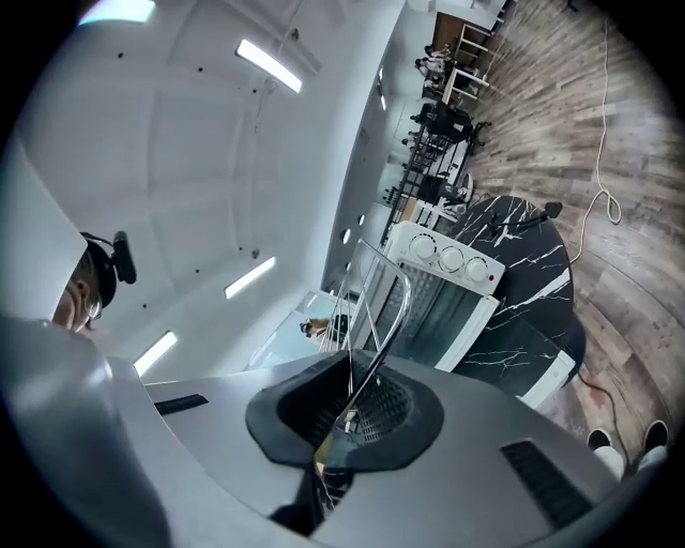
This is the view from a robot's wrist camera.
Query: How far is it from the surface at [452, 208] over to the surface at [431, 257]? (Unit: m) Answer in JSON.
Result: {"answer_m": 2.310}
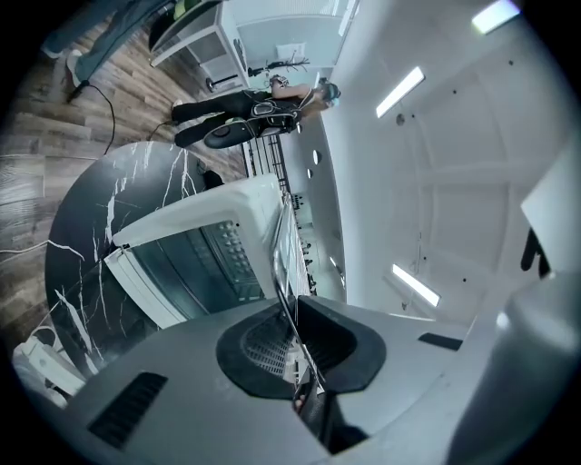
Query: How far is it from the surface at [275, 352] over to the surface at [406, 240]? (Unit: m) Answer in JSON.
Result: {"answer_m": 3.706}
